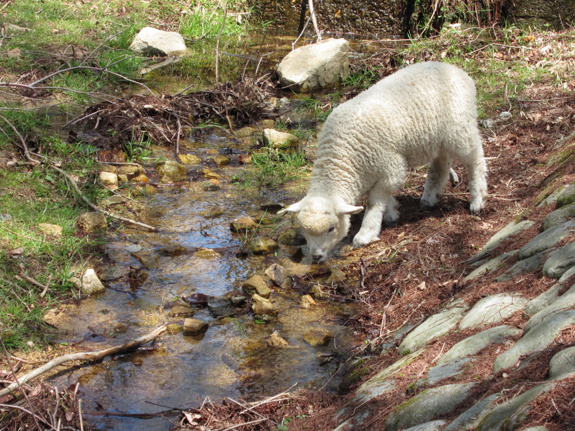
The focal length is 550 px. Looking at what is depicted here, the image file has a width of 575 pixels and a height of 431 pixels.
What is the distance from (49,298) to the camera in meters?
4.55

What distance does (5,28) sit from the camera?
10.4 metres

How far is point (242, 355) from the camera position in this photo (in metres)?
4.11

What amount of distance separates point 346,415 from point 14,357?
237 centimetres

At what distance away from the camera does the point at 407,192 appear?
6.64 metres

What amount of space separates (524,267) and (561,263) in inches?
14.7

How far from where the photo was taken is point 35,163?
6.31 meters

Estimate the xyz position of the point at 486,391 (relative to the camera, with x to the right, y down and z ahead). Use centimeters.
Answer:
(85, 76, 234)

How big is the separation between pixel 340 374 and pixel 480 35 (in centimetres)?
850

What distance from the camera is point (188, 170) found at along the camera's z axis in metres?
7.31

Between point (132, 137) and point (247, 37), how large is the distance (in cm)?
652

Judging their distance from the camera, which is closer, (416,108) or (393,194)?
(416,108)

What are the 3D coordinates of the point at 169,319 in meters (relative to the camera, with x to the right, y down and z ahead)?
(-0.97, 0.86, 4.50)

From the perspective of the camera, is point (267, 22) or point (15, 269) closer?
point (15, 269)

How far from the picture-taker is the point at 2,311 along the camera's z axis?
14.0ft

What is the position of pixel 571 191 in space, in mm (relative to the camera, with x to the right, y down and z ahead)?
(2130, -179, 4090)

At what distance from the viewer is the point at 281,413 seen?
11.0 feet

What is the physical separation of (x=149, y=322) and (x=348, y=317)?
1656 millimetres

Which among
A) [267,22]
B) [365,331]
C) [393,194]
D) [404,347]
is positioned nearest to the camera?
[404,347]

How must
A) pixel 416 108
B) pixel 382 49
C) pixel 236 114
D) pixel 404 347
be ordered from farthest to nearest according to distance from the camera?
pixel 382 49
pixel 236 114
pixel 416 108
pixel 404 347

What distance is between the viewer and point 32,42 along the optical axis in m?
10.2

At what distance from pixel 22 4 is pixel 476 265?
1180cm

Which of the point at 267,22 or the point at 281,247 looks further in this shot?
the point at 267,22
